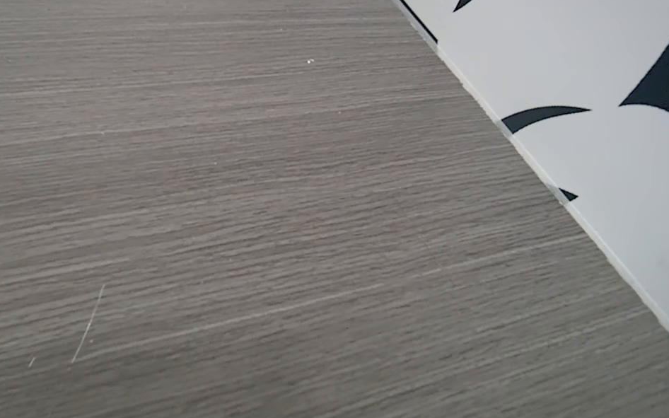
Which is at less depth: the surface at (x=366, y=179) or the surface at (x=95, y=167)?
the surface at (x=95, y=167)
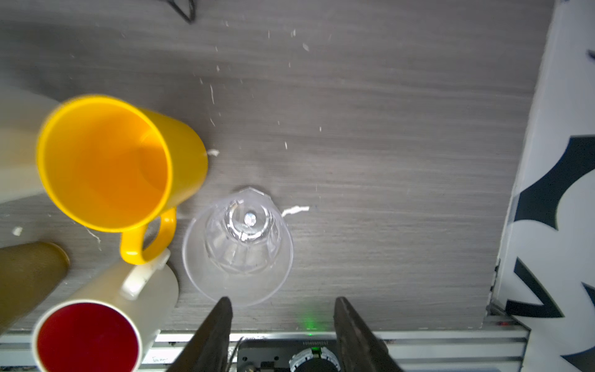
Which is at less depth: the surface at (x=113, y=261) or the surface at (x=353, y=342)?
the surface at (x=353, y=342)
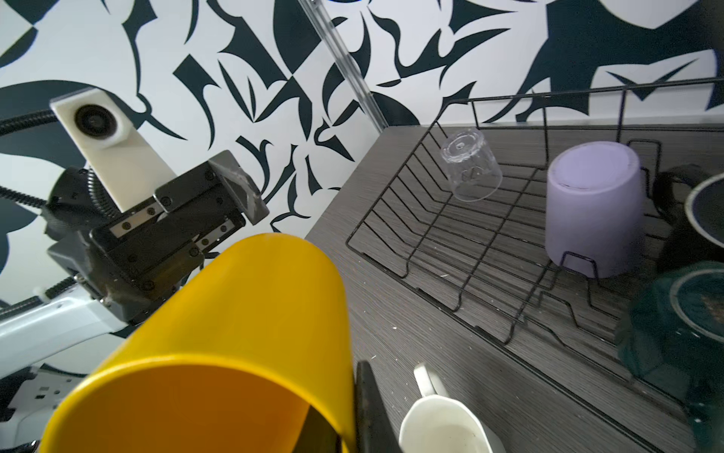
Which is at less depth: the surface at (x=53, y=35) or the surface at (x=561, y=291)?
the surface at (x=561, y=291)
